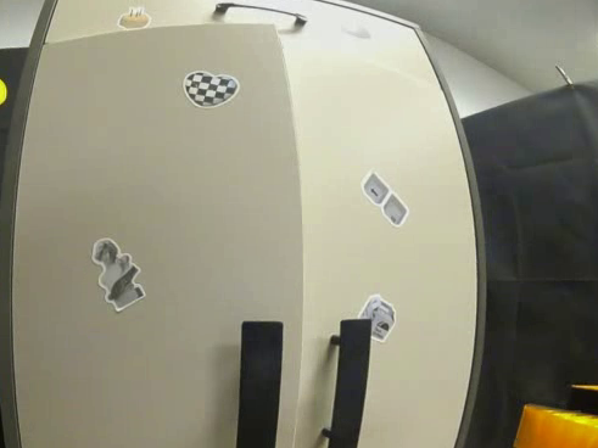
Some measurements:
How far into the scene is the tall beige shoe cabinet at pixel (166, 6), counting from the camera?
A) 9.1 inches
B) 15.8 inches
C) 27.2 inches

B

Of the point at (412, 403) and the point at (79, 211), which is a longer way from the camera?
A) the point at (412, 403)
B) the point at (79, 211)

A

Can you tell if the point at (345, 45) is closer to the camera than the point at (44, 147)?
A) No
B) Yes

A

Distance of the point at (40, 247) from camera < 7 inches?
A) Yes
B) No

B

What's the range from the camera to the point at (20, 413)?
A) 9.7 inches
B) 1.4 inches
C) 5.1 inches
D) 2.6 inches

A

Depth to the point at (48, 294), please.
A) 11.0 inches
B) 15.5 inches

A

